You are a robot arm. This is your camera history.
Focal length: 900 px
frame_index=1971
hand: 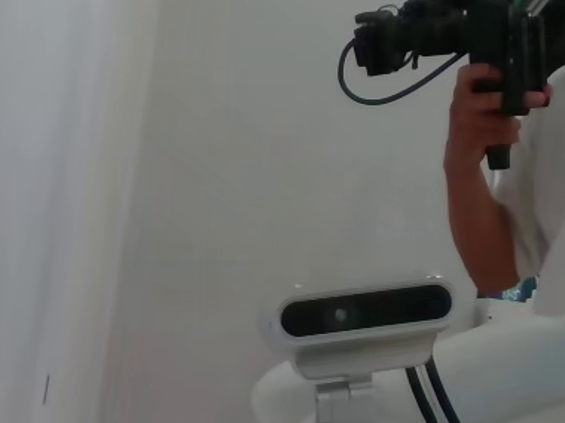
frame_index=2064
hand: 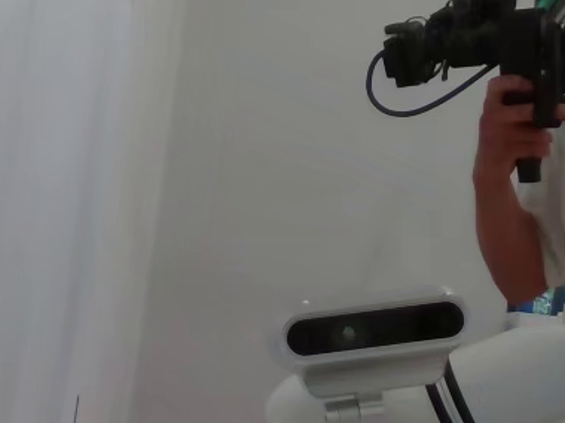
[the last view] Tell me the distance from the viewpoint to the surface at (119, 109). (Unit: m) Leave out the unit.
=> 1.41
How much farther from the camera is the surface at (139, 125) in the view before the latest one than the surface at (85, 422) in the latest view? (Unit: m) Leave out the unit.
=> 0.35
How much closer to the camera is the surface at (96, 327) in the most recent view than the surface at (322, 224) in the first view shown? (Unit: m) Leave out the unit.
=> 0.39
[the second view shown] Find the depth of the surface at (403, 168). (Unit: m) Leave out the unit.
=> 1.82
